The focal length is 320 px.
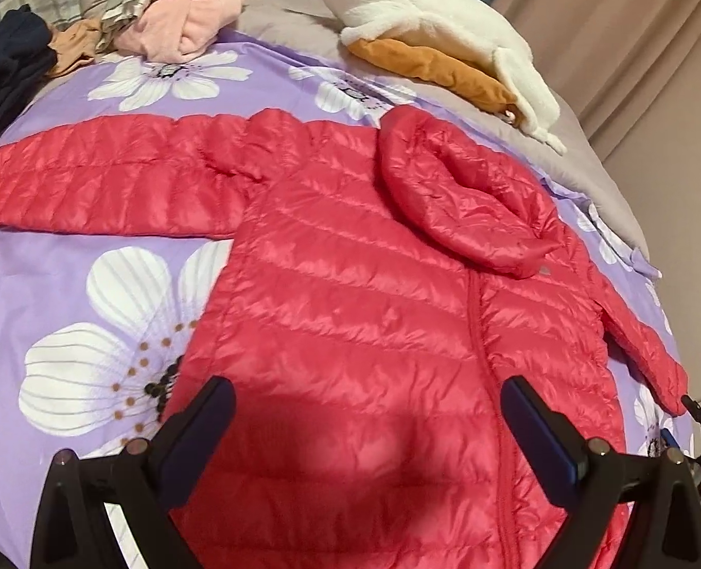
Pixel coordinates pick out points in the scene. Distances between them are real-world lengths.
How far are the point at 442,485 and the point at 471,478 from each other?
0.019 metres

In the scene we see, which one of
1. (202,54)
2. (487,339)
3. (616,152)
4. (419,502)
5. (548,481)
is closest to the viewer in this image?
(548,481)

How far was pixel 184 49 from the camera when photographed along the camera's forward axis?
0.351 metres

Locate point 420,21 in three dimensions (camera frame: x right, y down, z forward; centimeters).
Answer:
(10.7, -43.6, 37.5)

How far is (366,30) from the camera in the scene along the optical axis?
369mm

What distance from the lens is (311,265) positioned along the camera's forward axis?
0.207 metres

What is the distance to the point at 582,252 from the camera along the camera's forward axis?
34.3cm

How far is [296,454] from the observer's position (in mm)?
141

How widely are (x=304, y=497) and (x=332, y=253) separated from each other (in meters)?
0.155

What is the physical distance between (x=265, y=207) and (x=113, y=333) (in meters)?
0.137

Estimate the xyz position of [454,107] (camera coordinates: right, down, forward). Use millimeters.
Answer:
(172, -302, 455)

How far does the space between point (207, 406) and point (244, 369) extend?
0.231 feet

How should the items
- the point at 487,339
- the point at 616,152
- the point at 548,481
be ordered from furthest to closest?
the point at 616,152
the point at 487,339
the point at 548,481

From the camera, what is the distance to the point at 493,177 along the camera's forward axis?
302 mm

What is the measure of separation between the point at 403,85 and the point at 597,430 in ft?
1.808

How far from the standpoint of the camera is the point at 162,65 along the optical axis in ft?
1.111

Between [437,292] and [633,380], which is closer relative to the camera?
[437,292]

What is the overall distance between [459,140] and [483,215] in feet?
0.314

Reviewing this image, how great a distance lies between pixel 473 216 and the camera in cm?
27.4

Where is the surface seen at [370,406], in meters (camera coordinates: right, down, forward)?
(0.011, 0.068, 0.167)

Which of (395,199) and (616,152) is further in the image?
(616,152)

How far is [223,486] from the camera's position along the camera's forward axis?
4.67 inches

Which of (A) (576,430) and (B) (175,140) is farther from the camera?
(B) (175,140)
